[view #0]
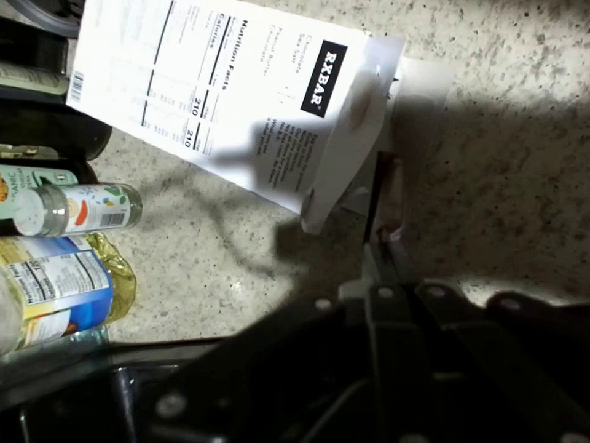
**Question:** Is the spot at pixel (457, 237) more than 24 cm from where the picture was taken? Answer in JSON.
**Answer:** {"estimate": true}

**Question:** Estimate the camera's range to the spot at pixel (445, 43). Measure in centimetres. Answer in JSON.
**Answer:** {"estimate_cm": 30.9}

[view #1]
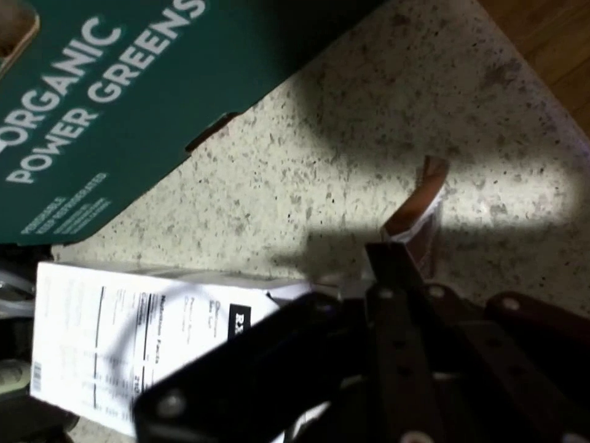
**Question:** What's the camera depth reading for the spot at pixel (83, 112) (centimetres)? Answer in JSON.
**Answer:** {"estimate_cm": 29.8}

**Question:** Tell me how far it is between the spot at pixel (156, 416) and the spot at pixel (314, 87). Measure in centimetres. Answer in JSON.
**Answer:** {"estimate_cm": 29.7}

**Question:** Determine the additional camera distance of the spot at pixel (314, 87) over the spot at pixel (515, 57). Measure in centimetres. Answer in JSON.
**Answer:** {"estimate_cm": 7.2}

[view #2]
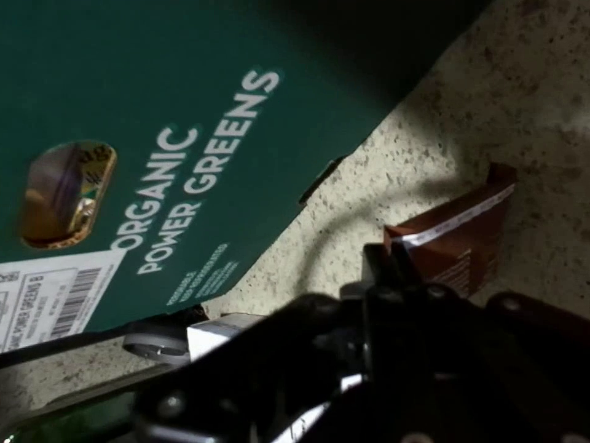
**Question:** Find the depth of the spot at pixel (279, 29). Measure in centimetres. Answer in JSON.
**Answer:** {"estimate_cm": 19.4}

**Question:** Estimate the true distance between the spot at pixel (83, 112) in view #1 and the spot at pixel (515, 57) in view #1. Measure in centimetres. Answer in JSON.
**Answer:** {"estimate_cm": 27.4}

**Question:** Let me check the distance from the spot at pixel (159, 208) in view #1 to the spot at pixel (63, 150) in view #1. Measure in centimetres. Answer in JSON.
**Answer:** {"estimate_cm": 11.7}

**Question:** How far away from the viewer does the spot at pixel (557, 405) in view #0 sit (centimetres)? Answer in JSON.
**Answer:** {"estimate_cm": 7.6}

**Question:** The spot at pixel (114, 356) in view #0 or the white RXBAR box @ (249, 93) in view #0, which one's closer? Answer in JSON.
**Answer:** {"estimate": "white RXBAR box @ (249, 93) in view #0"}

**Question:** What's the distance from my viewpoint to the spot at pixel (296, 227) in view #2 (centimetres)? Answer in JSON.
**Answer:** {"estimate_cm": 39.1}

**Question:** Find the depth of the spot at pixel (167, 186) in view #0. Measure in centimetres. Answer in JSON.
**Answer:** {"estimate_cm": 44.3}

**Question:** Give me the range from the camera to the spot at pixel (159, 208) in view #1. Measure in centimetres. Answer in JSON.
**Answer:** {"estimate_cm": 42.9}

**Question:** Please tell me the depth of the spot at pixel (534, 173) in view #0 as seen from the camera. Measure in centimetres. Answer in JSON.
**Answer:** {"estimate_cm": 28.9}

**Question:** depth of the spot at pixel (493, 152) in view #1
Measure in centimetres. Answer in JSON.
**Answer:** {"estimate_cm": 27.5}

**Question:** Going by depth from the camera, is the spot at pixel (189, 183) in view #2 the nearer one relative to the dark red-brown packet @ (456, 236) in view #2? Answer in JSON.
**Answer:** {"estimate": false}

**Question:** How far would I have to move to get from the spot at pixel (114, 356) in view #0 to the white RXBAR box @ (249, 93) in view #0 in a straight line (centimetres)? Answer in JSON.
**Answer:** {"estimate_cm": 30.8}

